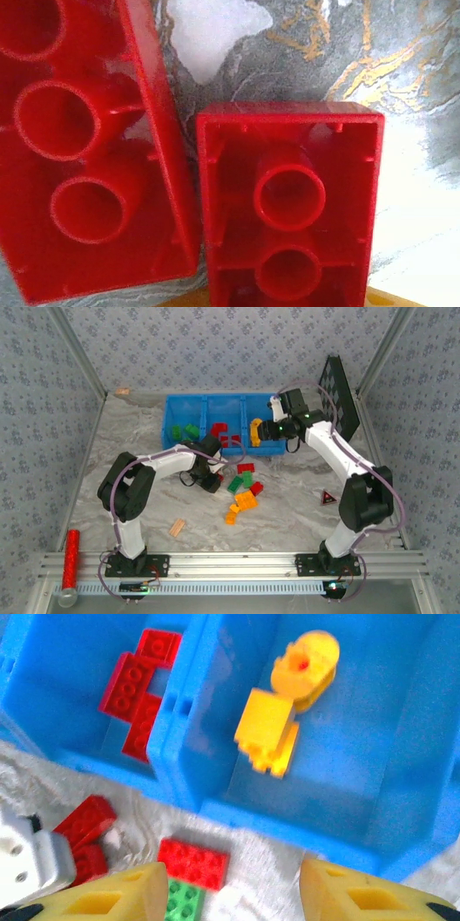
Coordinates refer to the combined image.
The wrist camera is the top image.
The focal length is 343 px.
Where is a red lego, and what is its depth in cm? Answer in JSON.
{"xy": [289, 238], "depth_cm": 6.6}
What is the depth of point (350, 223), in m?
0.071
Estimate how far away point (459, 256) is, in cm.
10.1
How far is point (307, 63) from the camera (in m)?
0.077
